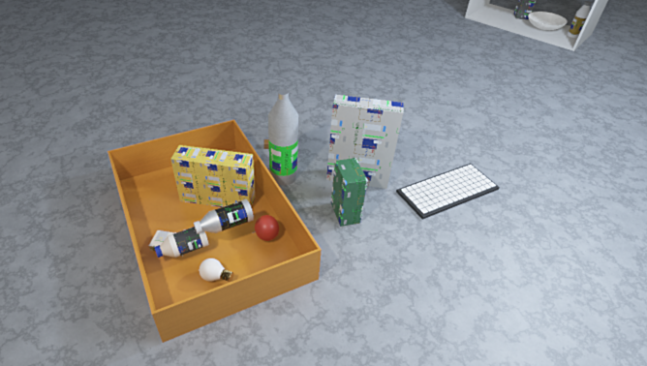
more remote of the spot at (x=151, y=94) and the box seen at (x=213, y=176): the spot at (x=151, y=94)
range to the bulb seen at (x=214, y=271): 1.1 m
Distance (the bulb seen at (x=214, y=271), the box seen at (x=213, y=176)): 0.3 m
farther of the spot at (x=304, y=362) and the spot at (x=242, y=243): the spot at (x=242, y=243)
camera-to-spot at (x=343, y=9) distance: 2.5 m
